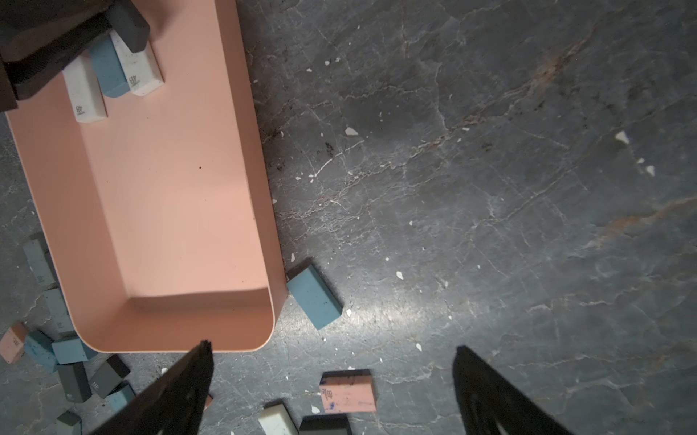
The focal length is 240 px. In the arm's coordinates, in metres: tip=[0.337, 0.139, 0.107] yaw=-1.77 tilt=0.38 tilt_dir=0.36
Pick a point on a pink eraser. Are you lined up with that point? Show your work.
Pink eraser: pixel (347, 392)
Going straight down, the gripper lands at: (364, 267)
Gap right in the image ~ -0.011 m
Gap up in the image ~ -0.098 m
Image right, in the arm's axes = (cos(yaw), sin(yaw)) = (cos(-1.77), sin(-1.77)) = (-0.198, -0.980)
Image up, in the arm's axes = (-sin(yaw), cos(yaw)) = (0.980, -0.198)
Move = gap right * image right + gap up * image up = -0.011 * (-0.198, -0.980) + (-0.098) * (0.980, -0.198) = (-0.094, 0.030) m
New position = tip + move = (0.337, 0.139) + (-0.094, 0.030) = (0.243, 0.169) m
Length of the move = sqrt((-0.094)**2 + 0.030**2) = 0.099 m
Lined up (within 0.02 m)? 0.099 >= 0.02, so no
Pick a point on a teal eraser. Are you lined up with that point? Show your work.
Teal eraser: pixel (318, 302)
Going straight down, the gripper lands at: (364, 267)
Gap right in the image ~ -0.034 m
Gap up in the image ~ -0.026 m
Image right, in the arm's axes = (cos(yaw), sin(yaw)) = (cos(-1.77), sin(-1.77)) = (-0.198, -0.980)
Image up, in the arm's axes = (-sin(yaw), cos(yaw)) = (0.980, -0.198)
Move = gap right * image right + gap up * image up = -0.034 * (-0.198, -0.980) + (-0.026) * (0.980, -0.198) = (-0.019, 0.038) m
New position = tip + move = (0.337, 0.139) + (-0.019, 0.038) = (0.318, 0.177) m
Length of the move = sqrt((-0.019)**2 + 0.038**2) = 0.042 m
Lined up (within 0.02 m)? 0.042 >= 0.02, so no
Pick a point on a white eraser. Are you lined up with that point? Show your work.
White eraser: pixel (78, 73)
Going straight down, the gripper lands at: (364, 267)
Gap right in the image ~ -0.232 m
Gap up in the image ~ 0.143 m
Image right, in the arm's axes = (cos(yaw), sin(yaw)) = (cos(-1.77), sin(-1.77)) = (-0.198, -0.980)
Image up, in the arm's axes = (-sin(yaw), cos(yaw)) = (0.980, -0.198)
Move = gap right * image right + gap up * image up = -0.232 * (-0.198, -0.980) + 0.143 * (0.980, -0.198) = (0.186, 0.199) m
New position = tip + move = (0.337, 0.139) + (0.186, 0.199) = (0.523, 0.338) m
Length of the move = sqrt(0.186**2 + 0.199**2) = 0.272 m
Lined up (within 0.02 m)? 0.272 >= 0.02, so no
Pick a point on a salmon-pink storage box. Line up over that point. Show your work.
Salmon-pink storage box: pixel (149, 183)
Going straight down, the gripper lands at: (364, 267)
Gap right in the image ~ -0.190 m
Gap up in the image ~ 0.060 m
Image right, in the arm's axes = (cos(yaw), sin(yaw)) = (cos(-1.77), sin(-1.77)) = (-0.198, -0.980)
Image up, in the arm's axes = (-sin(yaw), cos(yaw)) = (0.980, -0.198)
Move = gap right * image right + gap up * image up = -0.190 * (-0.198, -0.980) + 0.060 * (0.980, -0.198) = (0.096, 0.174) m
New position = tip + move = (0.337, 0.139) + (0.096, 0.174) = (0.433, 0.313) m
Length of the move = sqrt(0.096**2 + 0.174**2) = 0.199 m
Lined up before the move (within 0.02 m)? 0.199 >= 0.02, so no
